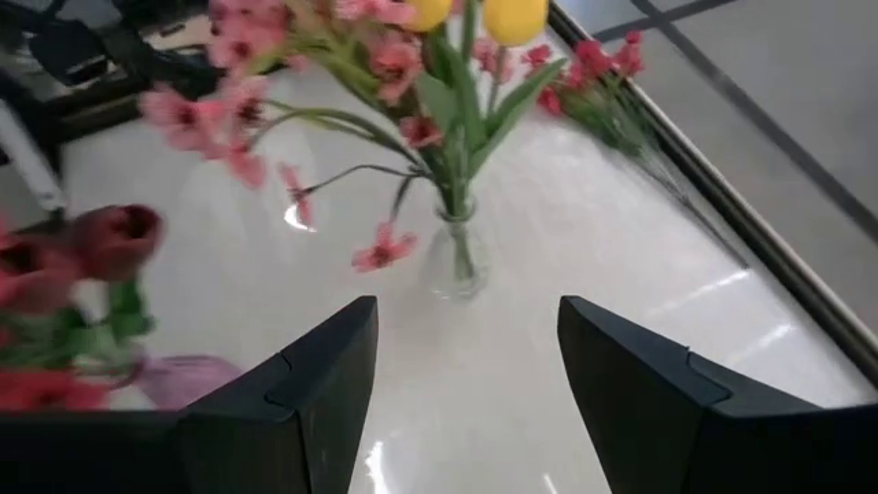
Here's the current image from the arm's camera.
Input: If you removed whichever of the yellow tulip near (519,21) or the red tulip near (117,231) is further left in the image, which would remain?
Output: The yellow tulip
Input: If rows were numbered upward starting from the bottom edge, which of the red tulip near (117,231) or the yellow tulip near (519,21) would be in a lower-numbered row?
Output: The red tulip
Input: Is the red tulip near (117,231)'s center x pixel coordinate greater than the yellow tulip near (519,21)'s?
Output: No
